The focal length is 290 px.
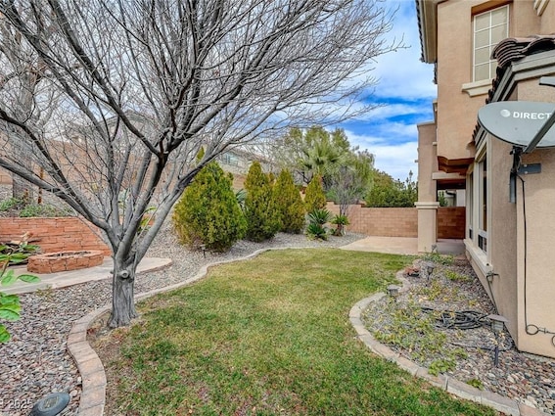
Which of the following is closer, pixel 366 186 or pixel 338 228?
pixel 338 228

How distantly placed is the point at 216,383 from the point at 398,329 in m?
2.72

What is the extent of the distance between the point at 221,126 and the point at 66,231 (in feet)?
25.2

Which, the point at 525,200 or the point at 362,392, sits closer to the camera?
the point at 362,392

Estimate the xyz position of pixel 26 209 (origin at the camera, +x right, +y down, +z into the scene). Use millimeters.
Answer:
(-7562, 57, 9248)

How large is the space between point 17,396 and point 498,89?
7091mm

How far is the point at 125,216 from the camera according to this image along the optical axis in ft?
14.8

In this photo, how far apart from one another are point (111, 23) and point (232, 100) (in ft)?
4.60

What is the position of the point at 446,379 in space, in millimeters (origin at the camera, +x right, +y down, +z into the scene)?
(1809, 1825, 3026)

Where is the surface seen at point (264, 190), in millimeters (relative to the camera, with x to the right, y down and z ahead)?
(-558, -822, 13608)

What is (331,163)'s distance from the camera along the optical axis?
84.9 ft

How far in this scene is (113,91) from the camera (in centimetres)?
349

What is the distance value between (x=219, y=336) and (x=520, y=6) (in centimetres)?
917

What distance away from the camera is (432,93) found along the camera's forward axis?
10.5 metres

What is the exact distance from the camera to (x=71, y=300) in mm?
5708

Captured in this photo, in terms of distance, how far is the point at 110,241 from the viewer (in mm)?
4367

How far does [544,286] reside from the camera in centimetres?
338

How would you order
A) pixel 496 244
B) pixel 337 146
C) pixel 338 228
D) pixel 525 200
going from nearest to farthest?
pixel 525 200, pixel 496 244, pixel 338 228, pixel 337 146

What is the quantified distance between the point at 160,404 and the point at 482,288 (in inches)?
264

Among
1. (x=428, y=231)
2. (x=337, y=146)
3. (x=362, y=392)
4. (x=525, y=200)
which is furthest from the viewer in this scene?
(x=337, y=146)

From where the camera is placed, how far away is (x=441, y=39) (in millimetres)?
7301

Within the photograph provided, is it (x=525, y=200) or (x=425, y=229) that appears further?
(x=425, y=229)

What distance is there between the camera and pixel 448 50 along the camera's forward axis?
282 inches
